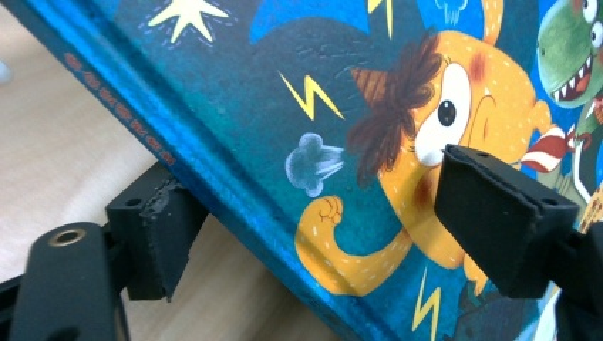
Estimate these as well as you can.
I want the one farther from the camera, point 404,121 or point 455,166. point 404,121
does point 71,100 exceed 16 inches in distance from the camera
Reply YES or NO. NO
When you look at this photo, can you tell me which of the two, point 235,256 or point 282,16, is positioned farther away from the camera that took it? point 235,256
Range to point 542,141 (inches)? 5.7
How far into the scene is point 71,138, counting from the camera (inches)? 6.4
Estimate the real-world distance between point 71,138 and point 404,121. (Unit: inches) 6.6
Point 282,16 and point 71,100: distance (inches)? 6.2
